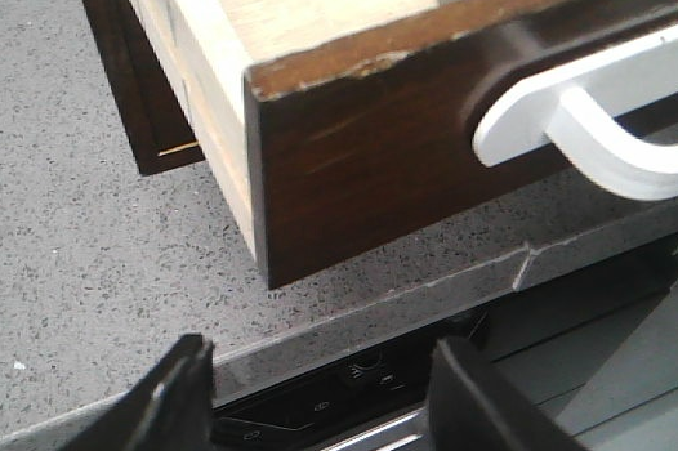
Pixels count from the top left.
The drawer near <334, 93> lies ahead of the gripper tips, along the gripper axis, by 0.030 m.
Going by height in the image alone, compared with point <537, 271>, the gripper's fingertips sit lower.
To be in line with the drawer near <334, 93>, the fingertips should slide 0.003 m right.
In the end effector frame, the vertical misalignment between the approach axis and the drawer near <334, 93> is 0.047 m up.
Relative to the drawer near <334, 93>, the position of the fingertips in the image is lower.
